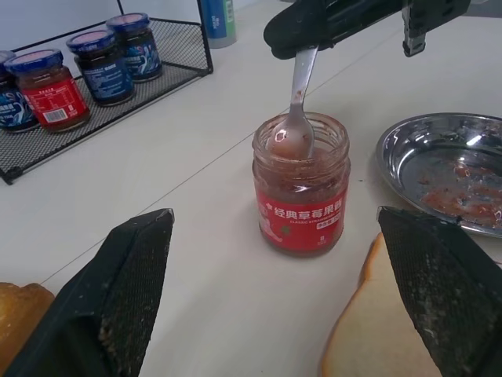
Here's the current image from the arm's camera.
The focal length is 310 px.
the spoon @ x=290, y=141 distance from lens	6.8 in.
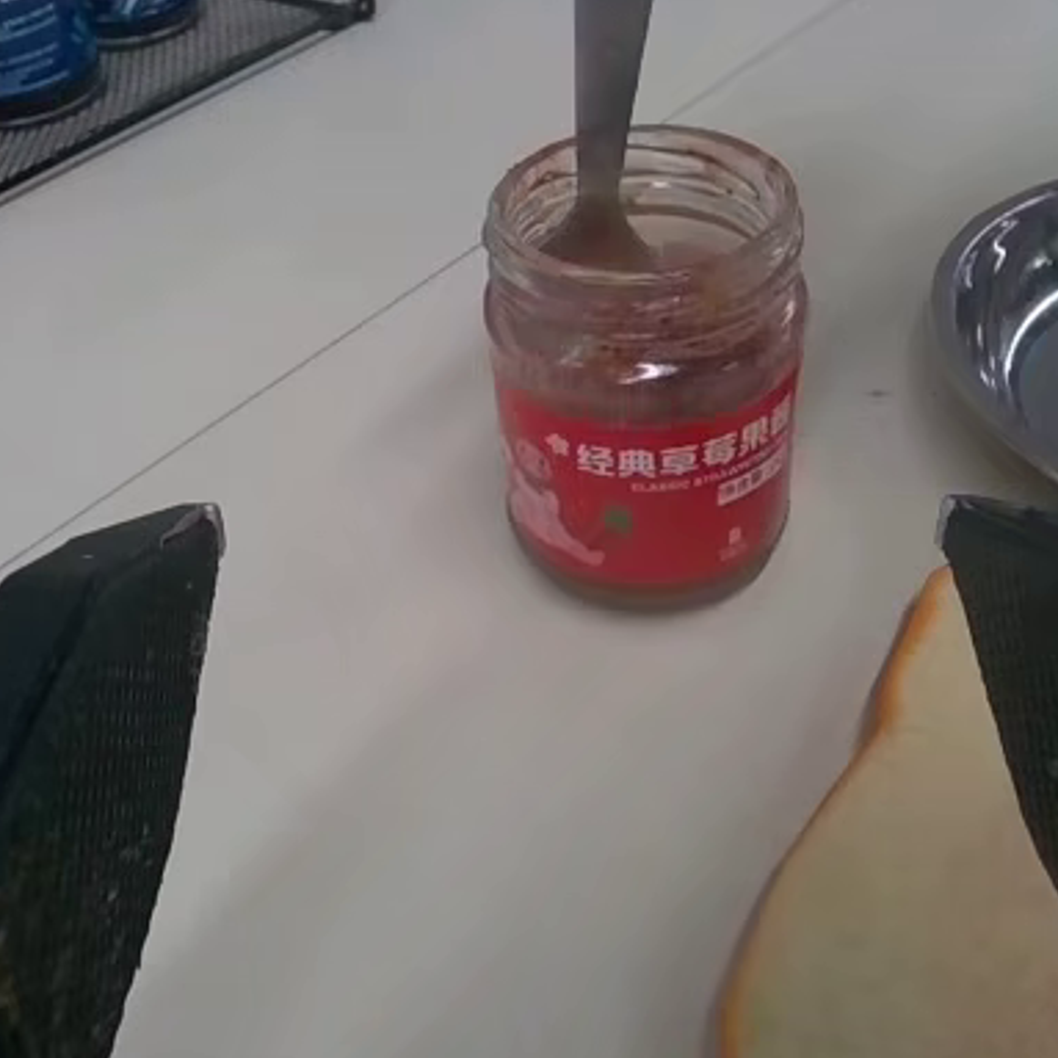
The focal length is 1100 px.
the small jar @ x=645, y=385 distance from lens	6.9 in.
